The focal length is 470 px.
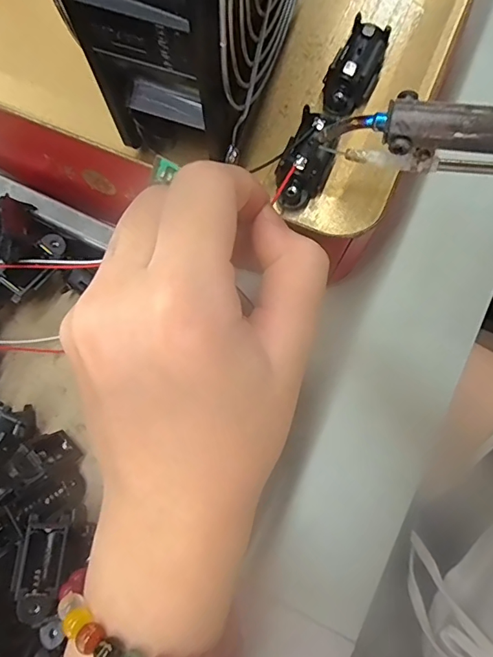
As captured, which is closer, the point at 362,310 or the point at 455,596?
the point at 362,310

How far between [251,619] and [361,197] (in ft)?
0.613

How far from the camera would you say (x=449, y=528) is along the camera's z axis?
39.1cm

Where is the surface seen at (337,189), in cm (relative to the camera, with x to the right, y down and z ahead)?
(3.5, -5.3, 17.9)

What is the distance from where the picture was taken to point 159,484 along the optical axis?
0.448 feet

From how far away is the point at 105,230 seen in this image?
8.72 inches

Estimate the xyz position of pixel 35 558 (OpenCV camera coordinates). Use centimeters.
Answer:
(-8.3, 9.0, 18.3)

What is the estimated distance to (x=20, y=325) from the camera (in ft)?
0.759

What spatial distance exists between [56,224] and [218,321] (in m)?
0.146

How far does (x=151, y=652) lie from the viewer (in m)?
0.133

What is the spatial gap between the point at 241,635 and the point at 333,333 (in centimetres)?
14.4

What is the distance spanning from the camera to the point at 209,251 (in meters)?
0.119

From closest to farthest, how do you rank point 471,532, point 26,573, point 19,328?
point 26,573
point 19,328
point 471,532

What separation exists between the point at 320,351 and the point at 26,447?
139 mm

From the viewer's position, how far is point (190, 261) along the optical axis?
116mm

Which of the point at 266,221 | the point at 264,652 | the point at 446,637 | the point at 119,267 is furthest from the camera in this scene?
the point at 446,637

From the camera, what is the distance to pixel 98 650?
13.1 centimetres

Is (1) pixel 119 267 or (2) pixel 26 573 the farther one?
(2) pixel 26 573

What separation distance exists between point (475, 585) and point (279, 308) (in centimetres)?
31.9

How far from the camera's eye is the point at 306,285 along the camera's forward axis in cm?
14.3

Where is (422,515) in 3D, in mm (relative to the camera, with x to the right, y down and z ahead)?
(151, 160, 400)

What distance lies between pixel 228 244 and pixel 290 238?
0.031 metres

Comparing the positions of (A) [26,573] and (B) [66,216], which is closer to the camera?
(A) [26,573]
